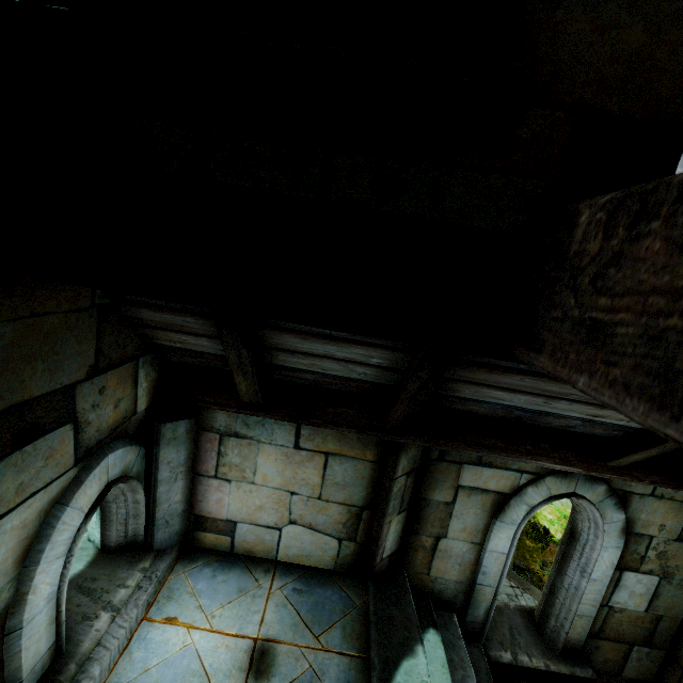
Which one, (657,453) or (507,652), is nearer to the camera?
(657,453)

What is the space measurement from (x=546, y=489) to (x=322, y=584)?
7.56 ft

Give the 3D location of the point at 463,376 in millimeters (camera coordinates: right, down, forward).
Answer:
(816, 231, 2279)

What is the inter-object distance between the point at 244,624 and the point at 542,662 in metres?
3.21

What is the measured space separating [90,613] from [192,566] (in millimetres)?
812

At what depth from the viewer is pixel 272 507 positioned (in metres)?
3.18

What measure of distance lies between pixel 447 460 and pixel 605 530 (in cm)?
174

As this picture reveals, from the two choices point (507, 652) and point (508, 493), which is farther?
point (507, 652)

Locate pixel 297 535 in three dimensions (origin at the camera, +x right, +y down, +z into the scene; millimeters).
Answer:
(-419, 1833, 3232)

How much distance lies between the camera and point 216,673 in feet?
7.69

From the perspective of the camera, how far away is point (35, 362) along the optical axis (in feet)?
5.52

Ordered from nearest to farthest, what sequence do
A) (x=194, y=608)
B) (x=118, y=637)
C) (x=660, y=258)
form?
(x=660, y=258)
(x=118, y=637)
(x=194, y=608)

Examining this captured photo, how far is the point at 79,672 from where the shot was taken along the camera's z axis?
2109mm

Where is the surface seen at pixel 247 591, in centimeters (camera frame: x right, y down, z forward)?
(-81, 216, 294)

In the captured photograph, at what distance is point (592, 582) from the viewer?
3.50 m

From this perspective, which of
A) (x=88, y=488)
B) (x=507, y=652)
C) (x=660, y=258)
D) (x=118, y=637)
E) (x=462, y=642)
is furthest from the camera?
(x=507, y=652)

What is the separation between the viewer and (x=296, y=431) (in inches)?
118

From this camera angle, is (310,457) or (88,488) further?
(310,457)

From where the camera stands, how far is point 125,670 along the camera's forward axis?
2277mm

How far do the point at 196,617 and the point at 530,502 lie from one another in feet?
10.2

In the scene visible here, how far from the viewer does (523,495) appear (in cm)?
332

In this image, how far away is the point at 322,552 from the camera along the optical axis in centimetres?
326

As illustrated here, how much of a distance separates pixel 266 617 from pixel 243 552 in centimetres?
66
